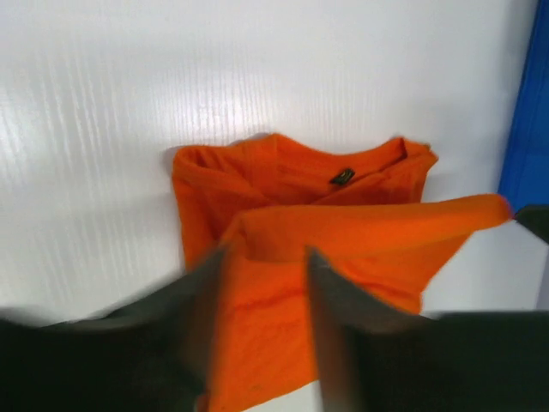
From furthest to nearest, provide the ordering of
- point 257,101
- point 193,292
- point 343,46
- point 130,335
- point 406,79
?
point 406,79
point 343,46
point 257,101
point 193,292
point 130,335

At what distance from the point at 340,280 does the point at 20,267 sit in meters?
0.176

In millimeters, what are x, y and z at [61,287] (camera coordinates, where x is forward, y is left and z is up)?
(192, 124, -44)

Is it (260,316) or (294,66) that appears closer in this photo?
(294,66)

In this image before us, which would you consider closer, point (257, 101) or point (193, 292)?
point (193, 292)

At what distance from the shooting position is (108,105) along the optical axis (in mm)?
183

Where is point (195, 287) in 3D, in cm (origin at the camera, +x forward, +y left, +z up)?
(11.6, 2.8, -2.7)

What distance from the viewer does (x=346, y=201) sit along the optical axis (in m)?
0.282

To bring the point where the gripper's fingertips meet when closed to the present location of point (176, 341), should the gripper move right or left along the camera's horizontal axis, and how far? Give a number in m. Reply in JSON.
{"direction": "left", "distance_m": 0.022}

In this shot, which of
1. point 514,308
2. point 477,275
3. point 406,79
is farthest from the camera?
point 514,308

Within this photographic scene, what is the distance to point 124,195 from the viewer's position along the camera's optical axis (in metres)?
0.198

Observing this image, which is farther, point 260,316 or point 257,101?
point 260,316

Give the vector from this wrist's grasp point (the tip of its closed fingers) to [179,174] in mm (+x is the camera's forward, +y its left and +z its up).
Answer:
(54, 52, 40)

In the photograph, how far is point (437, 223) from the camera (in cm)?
25.3

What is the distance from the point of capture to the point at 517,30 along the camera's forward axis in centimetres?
37.2

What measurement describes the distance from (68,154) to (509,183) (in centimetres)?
47.2

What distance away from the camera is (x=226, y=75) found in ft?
0.699

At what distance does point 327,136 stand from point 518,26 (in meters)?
0.293

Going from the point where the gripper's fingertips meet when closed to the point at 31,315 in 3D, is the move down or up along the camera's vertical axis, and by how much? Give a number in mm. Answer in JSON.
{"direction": "down", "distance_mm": 41}

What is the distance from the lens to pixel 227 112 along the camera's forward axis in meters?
0.219

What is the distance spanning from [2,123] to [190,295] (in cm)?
13.6

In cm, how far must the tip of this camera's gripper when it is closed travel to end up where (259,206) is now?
8.1

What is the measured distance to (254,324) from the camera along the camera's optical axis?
10.22 inches

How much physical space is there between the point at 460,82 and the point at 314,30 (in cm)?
19.1

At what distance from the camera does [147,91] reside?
0.191 meters

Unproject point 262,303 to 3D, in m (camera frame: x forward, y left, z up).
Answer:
(0.257, 0.011, -0.071)

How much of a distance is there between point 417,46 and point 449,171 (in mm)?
140
